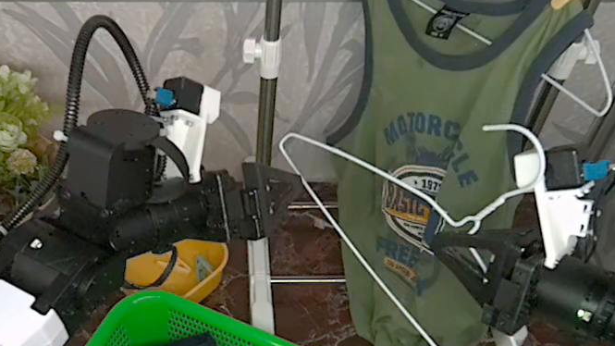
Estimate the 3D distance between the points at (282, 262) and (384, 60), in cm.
36.4
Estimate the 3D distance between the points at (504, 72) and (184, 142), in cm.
37.5
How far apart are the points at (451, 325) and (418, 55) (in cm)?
36.3
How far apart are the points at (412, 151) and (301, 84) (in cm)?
28.6
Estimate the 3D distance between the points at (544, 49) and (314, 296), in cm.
50.8
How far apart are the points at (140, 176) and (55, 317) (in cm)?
12.7
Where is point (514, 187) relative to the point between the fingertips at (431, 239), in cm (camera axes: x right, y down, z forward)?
4.2, -4.0, -7.6
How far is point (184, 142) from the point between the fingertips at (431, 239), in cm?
23.9
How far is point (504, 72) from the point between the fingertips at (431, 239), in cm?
25.3
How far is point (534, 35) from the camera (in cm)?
70.8
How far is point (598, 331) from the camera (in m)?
0.52
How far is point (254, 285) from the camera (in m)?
1.05
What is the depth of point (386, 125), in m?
0.96
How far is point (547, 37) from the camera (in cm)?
69.5
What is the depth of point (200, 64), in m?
1.09
